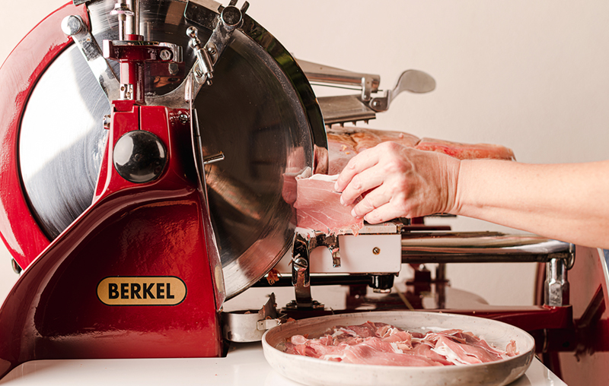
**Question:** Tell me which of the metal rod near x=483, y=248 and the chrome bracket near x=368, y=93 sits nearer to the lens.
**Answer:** the metal rod

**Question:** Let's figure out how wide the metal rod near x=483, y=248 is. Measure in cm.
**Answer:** 3.2 cm

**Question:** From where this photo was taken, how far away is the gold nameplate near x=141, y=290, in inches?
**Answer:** 22.4 in

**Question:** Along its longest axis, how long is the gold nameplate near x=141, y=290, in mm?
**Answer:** 81 mm

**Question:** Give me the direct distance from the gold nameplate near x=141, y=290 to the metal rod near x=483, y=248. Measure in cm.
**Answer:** 37.2 cm

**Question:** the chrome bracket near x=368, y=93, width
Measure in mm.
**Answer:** 62 mm

